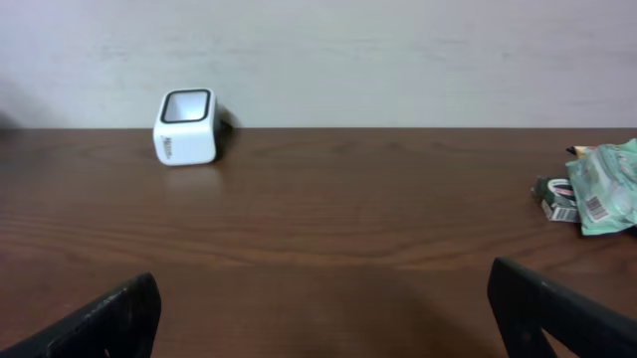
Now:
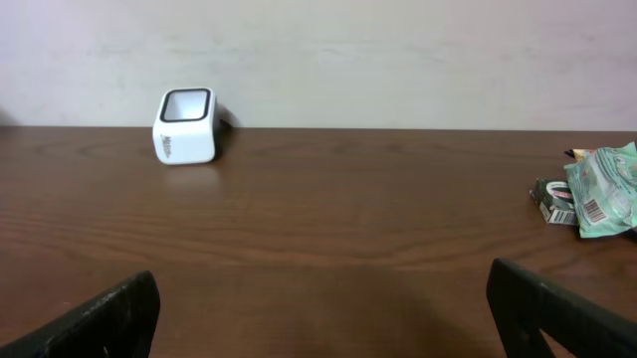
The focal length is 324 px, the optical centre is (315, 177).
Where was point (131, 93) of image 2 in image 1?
[132, 95]
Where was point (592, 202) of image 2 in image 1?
[594, 199]
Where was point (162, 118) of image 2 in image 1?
[163, 120]
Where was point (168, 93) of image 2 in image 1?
[168, 95]
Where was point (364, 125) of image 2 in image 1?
[365, 124]
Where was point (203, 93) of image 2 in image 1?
[203, 94]
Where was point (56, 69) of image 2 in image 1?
[56, 71]
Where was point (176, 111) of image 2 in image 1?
[177, 112]
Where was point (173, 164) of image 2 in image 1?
[174, 165]
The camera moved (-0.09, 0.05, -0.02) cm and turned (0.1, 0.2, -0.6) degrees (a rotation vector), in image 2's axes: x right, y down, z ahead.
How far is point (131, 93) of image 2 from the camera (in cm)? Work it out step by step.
In image 1: (132, 95)
Lens distortion: small
With the camera's turn undone = (132, 95) rotated by (-0.1, -0.2, 0.6) degrees = (131, 94)
Parallax in y = 94 - 93 = 1 px, too small to triangulate
Depth: about 59.7 cm
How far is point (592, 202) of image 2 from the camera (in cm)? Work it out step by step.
In image 1: (594, 199)
Lens distortion: small
With the camera's turn undone = (594, 199) rotated by (-0.1, -0.2, 0.6) degrees = (592, 202)
Parallax in x = 592 - 592 = 0 px, too small to triangulate
Depth: about 33.9 cm
